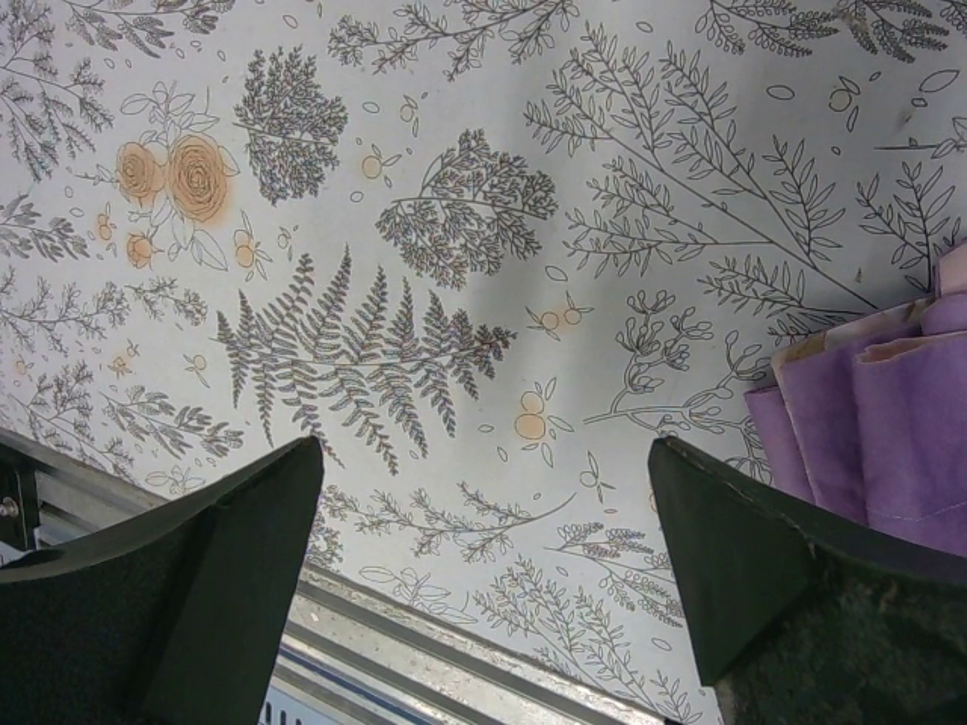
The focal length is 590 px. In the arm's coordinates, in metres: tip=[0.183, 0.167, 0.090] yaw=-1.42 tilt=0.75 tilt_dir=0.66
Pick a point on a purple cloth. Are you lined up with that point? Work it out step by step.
Purple cloth: pixel (766, 407)
Spot straight below the gripper: (578, 372)
Offset right in the picture ≈ 0.065 m
Offset up in the picture ≈ -0.003 m
Picture right, in the arm's axes = (cos(yaw), sin(yaw)) = (cos(-1.42), sin(-1.42)) = (0.150, -0.989)
Picture up, in the arm's axes = (-sin(yaw), cos(yaw)) = (0.989, 0.150)
Move = offset right × picture right + offset up × picture up = 0.065 × (0.150, -0.989) + (-0.003) × (0.989, 0.150) = (0.007, -0.065) m
Goal = tip + move = (0.183, 0.167) + (0.007, -0.065) = (0.190, 0.102) m
Length of the move = √(0.007² + (-0.065)²) = 0.065 m
Lined up (within 0.02 m)? 0.065 ≥ 0.02, so no
